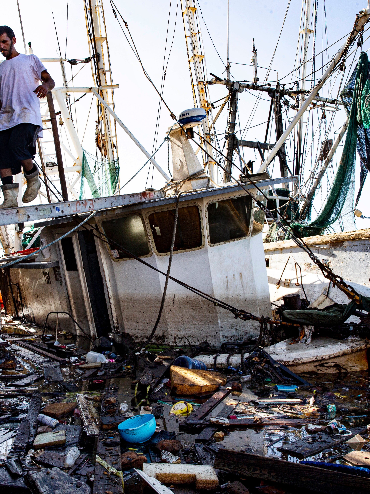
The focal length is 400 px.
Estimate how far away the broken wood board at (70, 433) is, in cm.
400.4
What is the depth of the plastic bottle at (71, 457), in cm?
352.5
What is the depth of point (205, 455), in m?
3.766
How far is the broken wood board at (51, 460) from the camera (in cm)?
344.3
